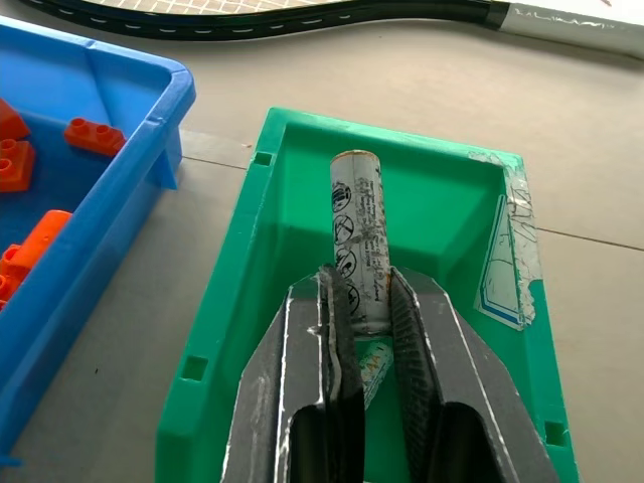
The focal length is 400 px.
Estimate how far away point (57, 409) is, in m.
0.166
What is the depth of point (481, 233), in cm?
18.2
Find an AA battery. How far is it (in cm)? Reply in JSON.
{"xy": [360, 246], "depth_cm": 10.0}
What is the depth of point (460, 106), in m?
0.327
